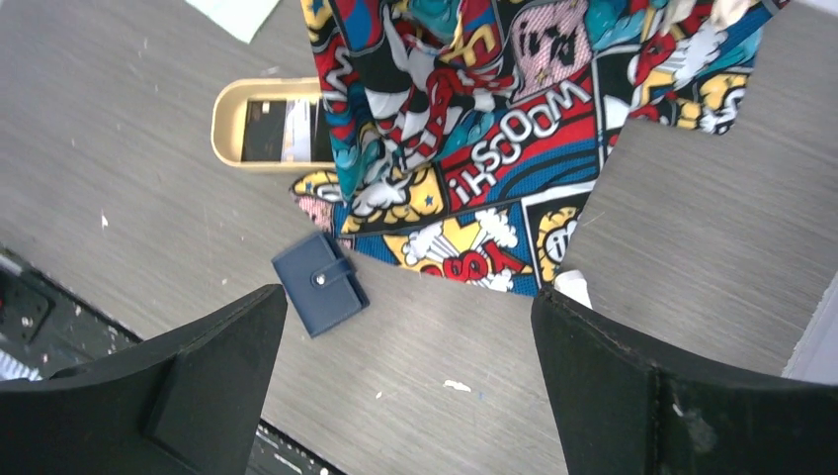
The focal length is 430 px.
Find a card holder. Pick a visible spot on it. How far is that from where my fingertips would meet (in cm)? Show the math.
Where the fingertips would meet: pixel (405, 295), depth ≈ 14.9 cm
Card holder: pixel (315, 271), depth ≈ 49.0 cm
Forward = object depth - fingertip depth = 49.0 - 14.9 = 34.1 cm
Right of the fingertips ≈ -10.9 cm
Down from the fingertips ≈ 1.5 cm
Total distance = sqrt(forward^2 + right^2 + down^2) = sqrt(34.1^2 + (-10.9)^2 + 1.5^2) = 35.8 cm
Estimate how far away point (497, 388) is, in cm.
47.3
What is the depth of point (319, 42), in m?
0.255
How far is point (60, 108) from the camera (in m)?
0.581
